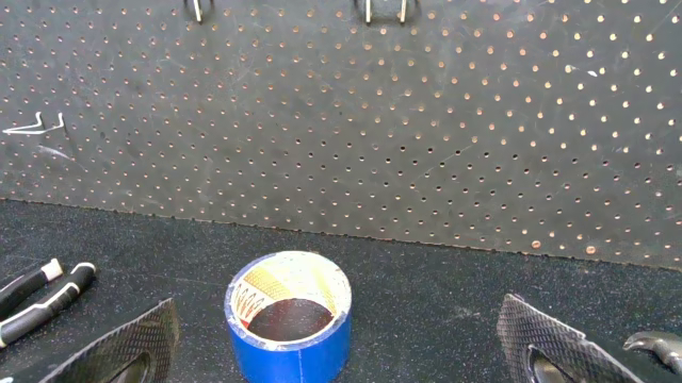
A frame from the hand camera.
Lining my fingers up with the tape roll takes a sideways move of 0.045 meters left.
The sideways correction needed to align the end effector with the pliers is 0.247 meters left.
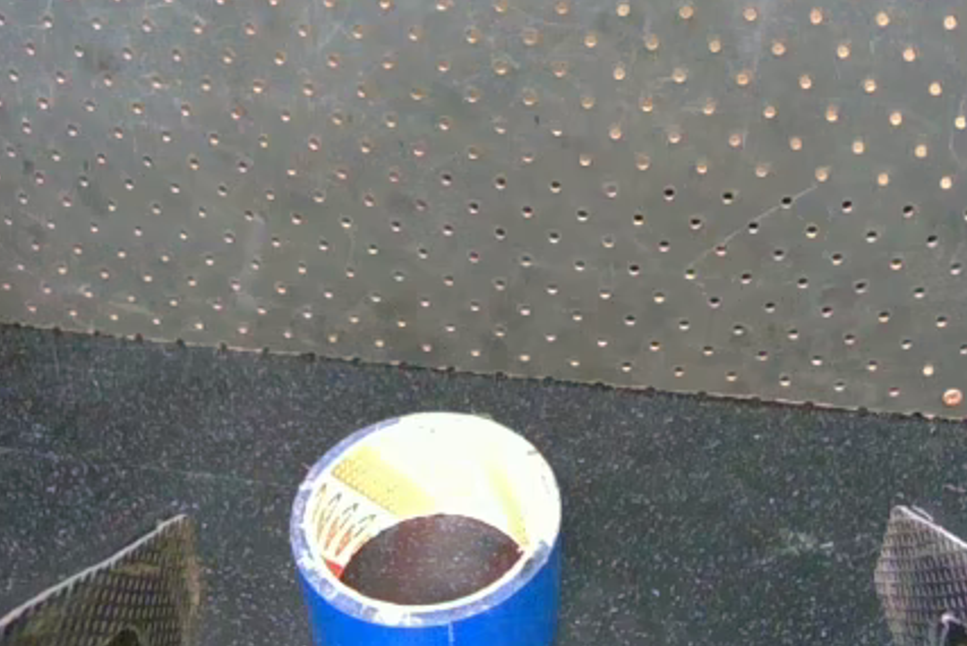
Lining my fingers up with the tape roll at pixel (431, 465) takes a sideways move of 0.044 meters left.
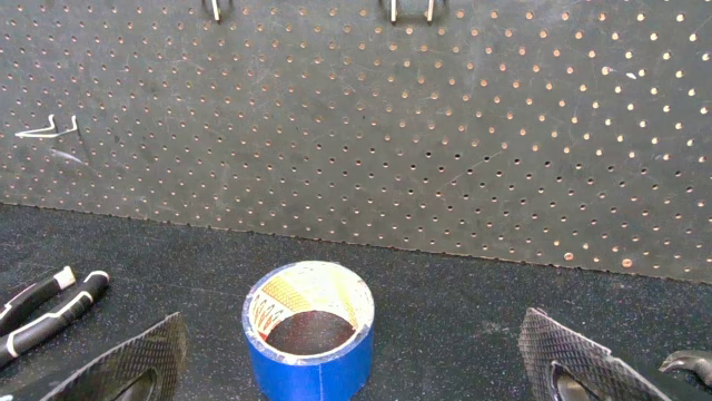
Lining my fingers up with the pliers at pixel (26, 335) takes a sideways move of 0.242 meters left.
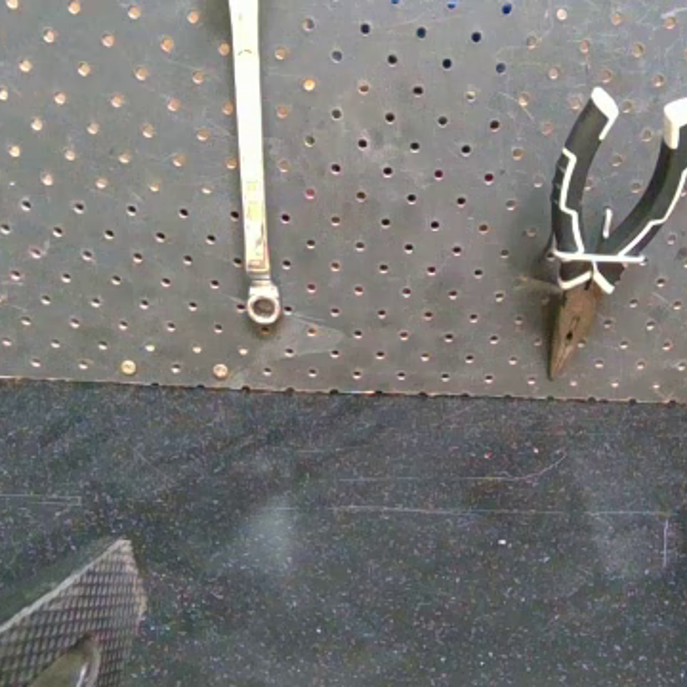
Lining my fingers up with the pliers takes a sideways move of 0.072 meters right.
